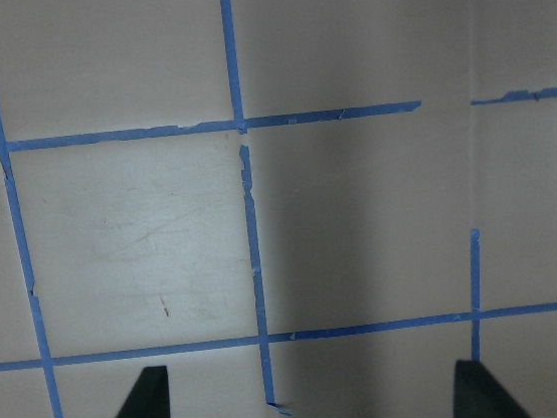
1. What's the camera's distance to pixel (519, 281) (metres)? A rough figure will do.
0.53 metres.
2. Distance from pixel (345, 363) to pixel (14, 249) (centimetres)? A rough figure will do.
38 centimetres.
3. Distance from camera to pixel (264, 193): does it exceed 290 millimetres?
Yes.
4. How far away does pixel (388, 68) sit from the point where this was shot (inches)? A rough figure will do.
18 inches.
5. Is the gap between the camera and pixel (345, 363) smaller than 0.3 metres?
No.
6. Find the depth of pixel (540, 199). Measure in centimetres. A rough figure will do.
51 centimetres.
